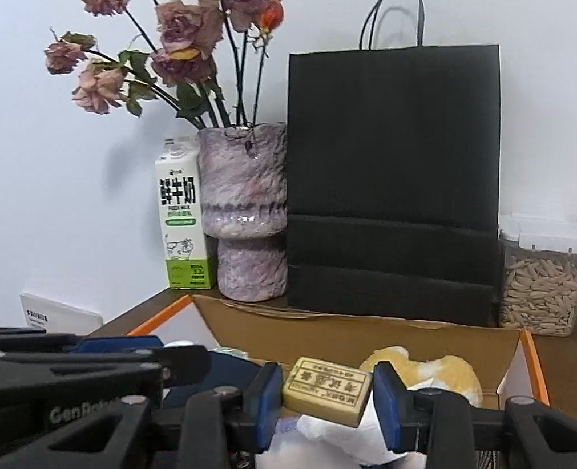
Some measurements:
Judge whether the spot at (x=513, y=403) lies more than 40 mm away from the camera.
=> Yes.
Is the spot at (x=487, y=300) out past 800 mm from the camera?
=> No.
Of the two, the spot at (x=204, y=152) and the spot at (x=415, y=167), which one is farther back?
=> Probably the spot at (x=204, y=152).
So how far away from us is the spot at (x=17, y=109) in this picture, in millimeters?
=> Somewhere near 928 mm.
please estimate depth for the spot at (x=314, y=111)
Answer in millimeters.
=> Maybe 487 mm.
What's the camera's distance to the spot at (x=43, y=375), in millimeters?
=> It's about 100 mm away.
